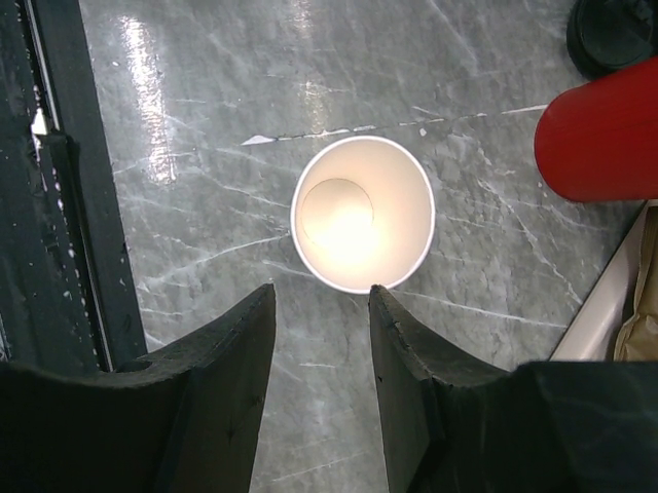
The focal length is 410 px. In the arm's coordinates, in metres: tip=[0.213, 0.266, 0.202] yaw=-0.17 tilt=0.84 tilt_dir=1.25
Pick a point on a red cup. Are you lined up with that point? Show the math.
Red cup: pixel (597, 133)
Spot straight below the gripper: (306, 269)
Gap right in the image ~ 0.220 m
Gap up in the image ~ 0.094 m
Image right, in the arm's axes = (cos(yaw), sin(yaw)) = (cos(-0.17), sin(-0.17)) = (0.986, -0.169)
Image up, in the arm's axes = (-sin(yaw), cos(yaw)) = (0.169, 0.986)
Move = gap right * image right + gap up * image up = 0.220 * (0.986, -0.169) + 0.094 * (0.169, 0.986) = (0.233, 0.056) m
Goal = tip + move = (0.213, 0.266) + (0.233, 0.056) = (0.446, 0.322) m
Distance to move = sqrt(0.233**2 + 0.056**2) = 0.240 m
Lined up (within 0.02 m)? 0.240 >= 0.02, so no
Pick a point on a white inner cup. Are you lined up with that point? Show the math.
White inner cup: pixel (362, 213)
Spot straight below the gripper: (306, 269)
Gap right in the image ~ 0.054 m
Gap up in the image ~ 0.036 m
Image right, in the arm's axes = (cos(yaw), sin(yaw)) = (cos(-0.17), sin(-0.17)) = (0.986, -0.169)
Image up, in the arm's axes = (-sin(yaw), cos(yaw)) = (0.169, 0.986)
Move = gap right * image right + gap up * image up = 0.054 * (0.986, -0.169) + 0.036 * (0.169, 0.986) = (0.059, 0.026) m
Goal = tip + move = (0.213, 0.266) + (0.059, 0.026) = (0.272, 0.292) m
Distance to move = sqrt(0.059**2 + 0.026**2) = 0.064 m
Lined up (within 0.02 m)? 0.064 >= 0.02, so no
